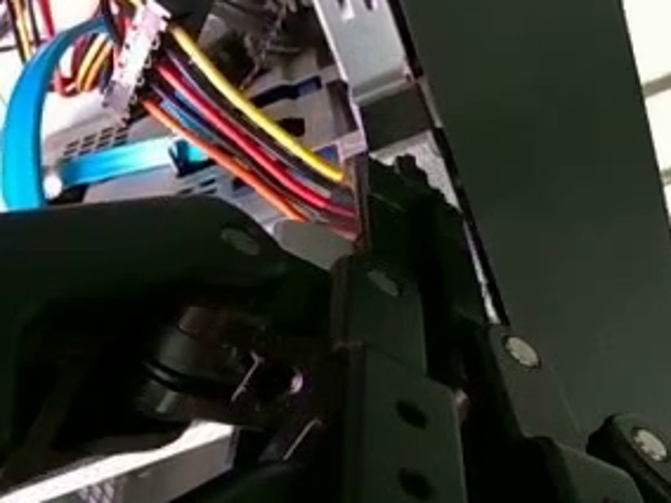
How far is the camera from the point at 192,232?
113mm

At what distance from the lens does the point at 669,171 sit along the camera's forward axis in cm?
37.3

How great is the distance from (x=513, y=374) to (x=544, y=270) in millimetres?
62

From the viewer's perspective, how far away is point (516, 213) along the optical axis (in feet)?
0.577

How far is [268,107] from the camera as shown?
27.4 cm

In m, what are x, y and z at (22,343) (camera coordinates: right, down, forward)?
(-0.029, 0.009, 0.086)

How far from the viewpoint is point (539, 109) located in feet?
0.545

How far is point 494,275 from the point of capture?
0.183 metres

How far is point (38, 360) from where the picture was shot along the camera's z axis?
0.300ft

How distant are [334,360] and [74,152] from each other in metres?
0.195

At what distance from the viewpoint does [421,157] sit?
0.570 feet

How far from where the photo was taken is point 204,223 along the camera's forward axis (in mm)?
115

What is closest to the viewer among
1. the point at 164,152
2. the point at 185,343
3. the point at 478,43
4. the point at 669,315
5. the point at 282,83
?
the point at 185,343

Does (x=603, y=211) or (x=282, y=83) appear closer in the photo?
(x=603, y=211)

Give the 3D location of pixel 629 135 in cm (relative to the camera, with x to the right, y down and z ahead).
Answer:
(5.3, -2.1, 17.0)

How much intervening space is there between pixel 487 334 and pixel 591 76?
57 millimetres

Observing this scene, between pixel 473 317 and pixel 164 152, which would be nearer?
pixel 473 317

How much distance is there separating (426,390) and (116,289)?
3.5cm

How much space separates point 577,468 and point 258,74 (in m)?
0.211

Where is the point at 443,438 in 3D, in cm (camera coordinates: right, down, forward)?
(1.1, 1.9, 9.4)

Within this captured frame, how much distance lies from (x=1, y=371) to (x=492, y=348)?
0.070 m

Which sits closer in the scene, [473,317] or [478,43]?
[473,317]

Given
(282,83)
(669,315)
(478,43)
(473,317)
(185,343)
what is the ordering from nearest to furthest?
(185,343), (473,317), (478,43), (669,315), (282,83)
